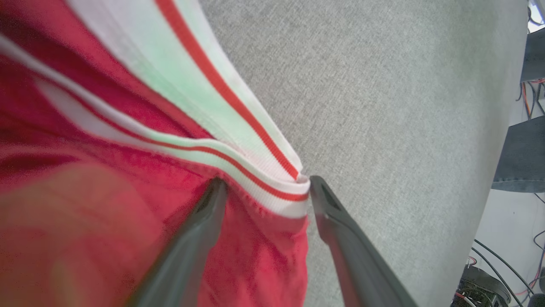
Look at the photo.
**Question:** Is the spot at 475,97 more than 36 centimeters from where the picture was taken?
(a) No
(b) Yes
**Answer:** a

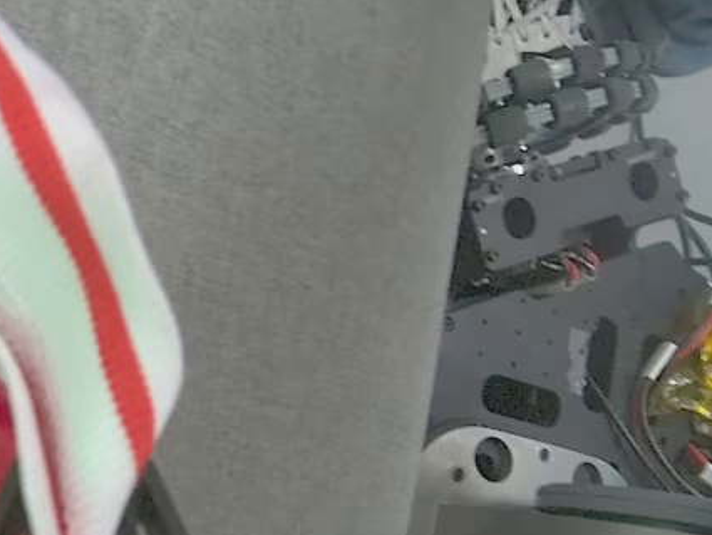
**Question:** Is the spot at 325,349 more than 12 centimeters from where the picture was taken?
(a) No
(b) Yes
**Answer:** b

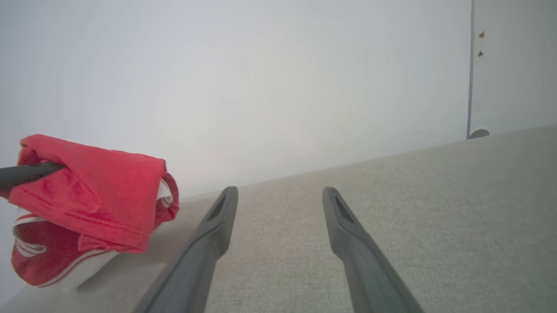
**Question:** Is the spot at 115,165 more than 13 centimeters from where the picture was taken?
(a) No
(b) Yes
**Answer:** b

